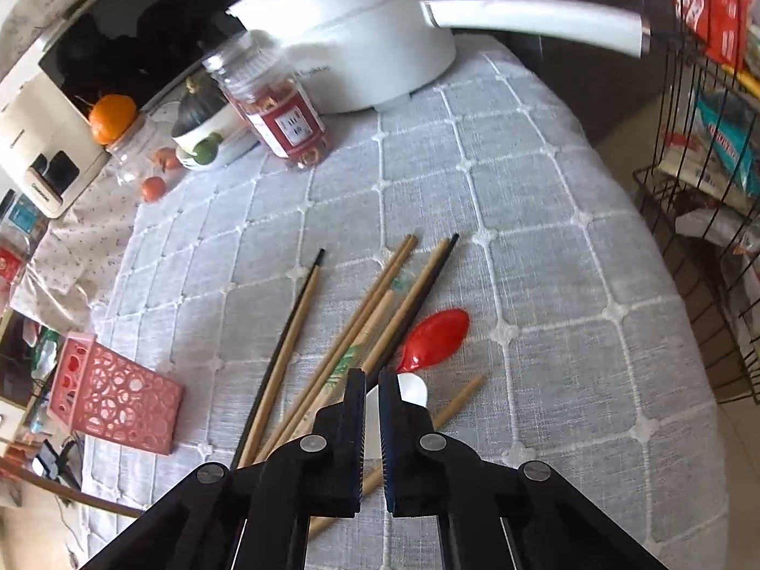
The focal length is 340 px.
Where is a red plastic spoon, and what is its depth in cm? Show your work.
Location: (439, 335)
Edge pixels: (400, 362), (468, 316)
Apparent span = √((468 − 400)² + (362 − 316)²) = 82 px
Real span ≈ 4.9 cm
Distance from the camera = focal length × real span / apparent span = 340 × 4.9 / 82 = 20.3 cm
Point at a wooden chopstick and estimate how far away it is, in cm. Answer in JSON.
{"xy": [372, 480], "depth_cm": 16.8}
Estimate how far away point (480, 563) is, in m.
0.04
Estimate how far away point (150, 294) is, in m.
0.33
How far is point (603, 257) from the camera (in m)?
0.18
